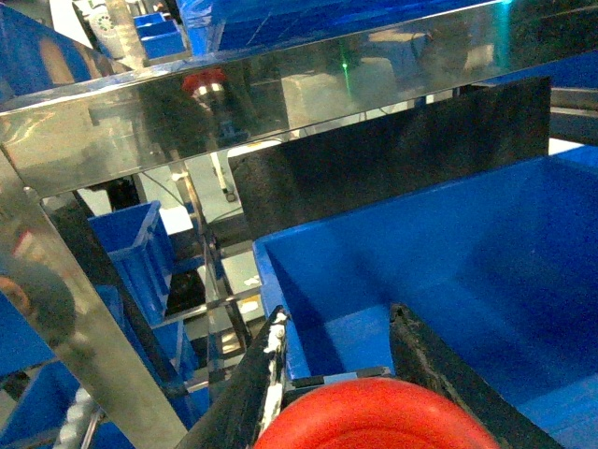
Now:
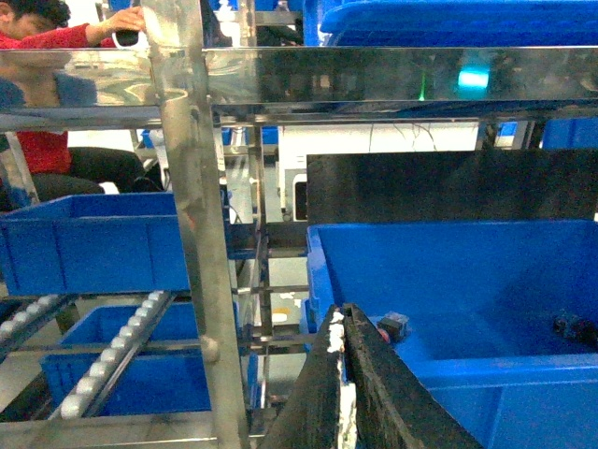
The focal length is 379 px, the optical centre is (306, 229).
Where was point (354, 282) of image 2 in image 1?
[319, 285]
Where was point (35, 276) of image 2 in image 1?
out of view
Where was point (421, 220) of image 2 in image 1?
[376, 199]
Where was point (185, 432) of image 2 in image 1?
out of view
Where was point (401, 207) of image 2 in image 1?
[351, 191]
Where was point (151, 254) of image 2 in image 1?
hidden
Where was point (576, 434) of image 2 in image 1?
out of view
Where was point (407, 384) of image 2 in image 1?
on the gripper
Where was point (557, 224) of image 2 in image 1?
[516, 168]
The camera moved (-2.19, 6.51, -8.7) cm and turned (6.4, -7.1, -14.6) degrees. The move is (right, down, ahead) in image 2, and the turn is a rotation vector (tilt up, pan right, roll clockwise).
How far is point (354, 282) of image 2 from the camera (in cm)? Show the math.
Match in image 1: (319, 285)
Lens distortion: small
Without the rotation = (319, 285) rotated by (-6.4, 7.1, 14.6) degrees = (346, 337)
Parallax in y = 337 - 282 = 55 px
Pixels from centre = 337 - 229 = 108 px
Depth = (focal length * move down - pixels from centre * move ahead) / parallax = (379 * 6.51 - 108 * (-8.7)) / 55 = (2467.29 - (-939.6)) / 55 = 3406.89 / 55 = 61.9 cm
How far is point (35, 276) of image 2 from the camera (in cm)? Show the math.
Match in image 1: out of view, so can't triangulate
Depth ~ 75.7 cm
